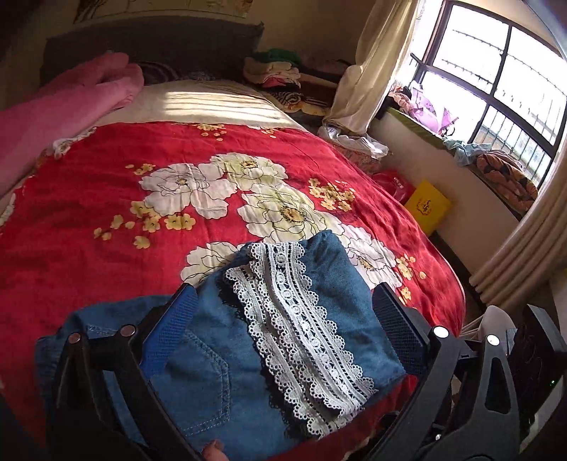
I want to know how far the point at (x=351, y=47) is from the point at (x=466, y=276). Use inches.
93

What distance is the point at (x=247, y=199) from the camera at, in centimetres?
35

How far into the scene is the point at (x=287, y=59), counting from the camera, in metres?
1.42

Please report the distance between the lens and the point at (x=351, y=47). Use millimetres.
1614

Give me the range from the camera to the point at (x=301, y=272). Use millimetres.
242

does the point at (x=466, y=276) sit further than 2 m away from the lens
no

